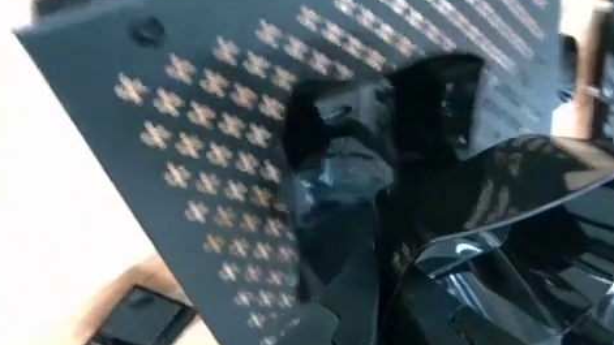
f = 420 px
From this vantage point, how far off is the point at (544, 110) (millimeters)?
240
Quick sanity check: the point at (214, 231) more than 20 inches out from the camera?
no
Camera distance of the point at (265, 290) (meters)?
0.186
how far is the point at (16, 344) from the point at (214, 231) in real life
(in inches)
9.0
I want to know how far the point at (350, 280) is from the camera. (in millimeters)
83
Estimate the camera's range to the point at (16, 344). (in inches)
11.6
